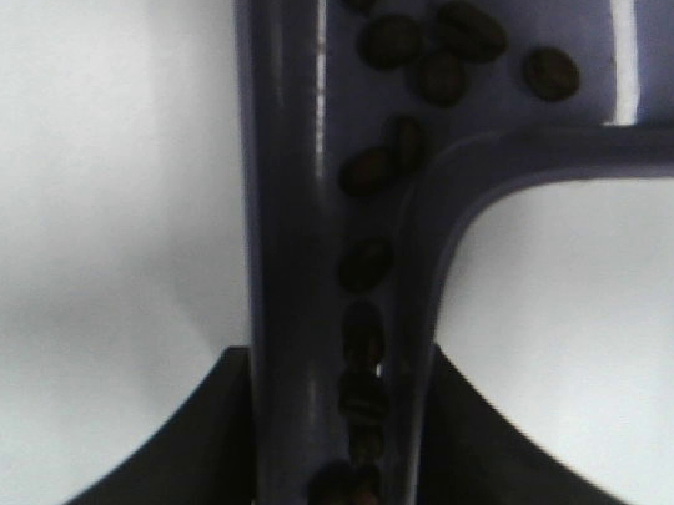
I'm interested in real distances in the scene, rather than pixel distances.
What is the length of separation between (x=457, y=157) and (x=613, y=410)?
81 mm

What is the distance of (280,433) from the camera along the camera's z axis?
0.415 ft

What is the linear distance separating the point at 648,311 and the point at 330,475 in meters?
0.080

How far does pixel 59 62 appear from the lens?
4.04 inches

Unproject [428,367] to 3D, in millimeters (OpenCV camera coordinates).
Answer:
(16, 20, 107)

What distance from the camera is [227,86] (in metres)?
0.107

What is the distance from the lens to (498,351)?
141 mm

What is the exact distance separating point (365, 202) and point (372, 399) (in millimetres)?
39

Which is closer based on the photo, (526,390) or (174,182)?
(174,182)

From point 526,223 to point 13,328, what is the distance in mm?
105

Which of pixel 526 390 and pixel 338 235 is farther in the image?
pixel 526 390

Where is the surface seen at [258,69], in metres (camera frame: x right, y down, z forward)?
(-0.013, -0.031, 0.104)

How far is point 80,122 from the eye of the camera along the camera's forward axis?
10.7 centimetres

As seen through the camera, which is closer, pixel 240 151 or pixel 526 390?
pixel 240 151

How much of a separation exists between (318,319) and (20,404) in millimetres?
65

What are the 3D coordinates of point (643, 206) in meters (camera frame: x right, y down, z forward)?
(0.064, -0.010, 0.132)

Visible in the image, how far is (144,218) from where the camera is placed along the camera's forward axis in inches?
4.55

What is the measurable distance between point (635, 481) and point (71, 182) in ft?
0.504

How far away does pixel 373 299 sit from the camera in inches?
4.77

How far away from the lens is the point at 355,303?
0.396 ft

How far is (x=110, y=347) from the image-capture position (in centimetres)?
12.6
